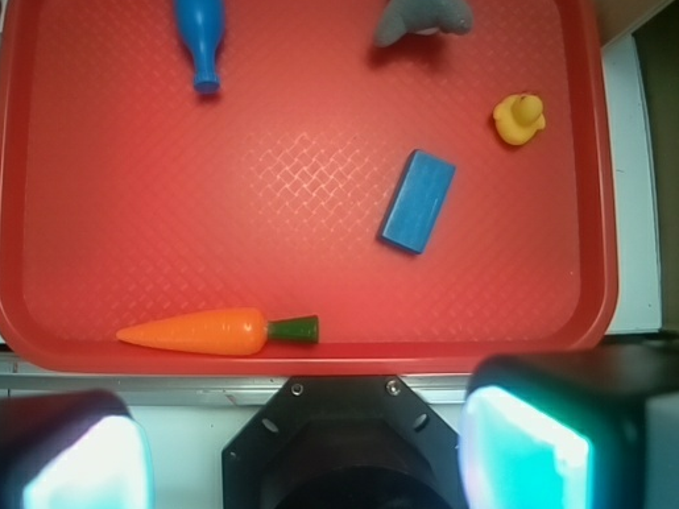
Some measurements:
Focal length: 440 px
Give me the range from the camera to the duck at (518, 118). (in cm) 29.3 centimetres
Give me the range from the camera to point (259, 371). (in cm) 25.9 centimetres
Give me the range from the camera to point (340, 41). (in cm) 30.3 centimetres
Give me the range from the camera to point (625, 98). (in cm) 32.9 centimetres
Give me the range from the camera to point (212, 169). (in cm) 28.6 centimetres
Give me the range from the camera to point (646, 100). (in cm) 33.0 centimetres
